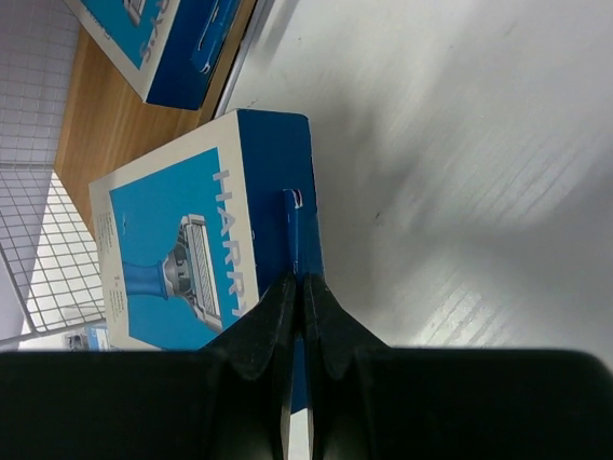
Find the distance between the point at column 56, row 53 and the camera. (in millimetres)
352 mm
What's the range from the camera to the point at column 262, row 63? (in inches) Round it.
9 in
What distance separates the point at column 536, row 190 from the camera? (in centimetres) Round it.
15 cm
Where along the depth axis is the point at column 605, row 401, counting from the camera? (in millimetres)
31 mm
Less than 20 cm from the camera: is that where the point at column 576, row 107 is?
yes
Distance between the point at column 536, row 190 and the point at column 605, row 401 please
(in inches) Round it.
5 in
